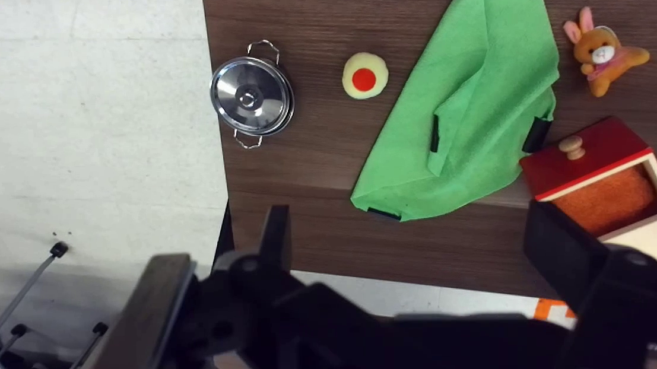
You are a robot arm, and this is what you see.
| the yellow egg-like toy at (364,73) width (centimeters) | 5.3 |
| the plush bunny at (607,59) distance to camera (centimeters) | 44.0 |
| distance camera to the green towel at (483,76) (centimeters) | 50.5 |
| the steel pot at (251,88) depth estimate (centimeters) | 53.4 |
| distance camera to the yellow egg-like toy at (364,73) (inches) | 20.2 |
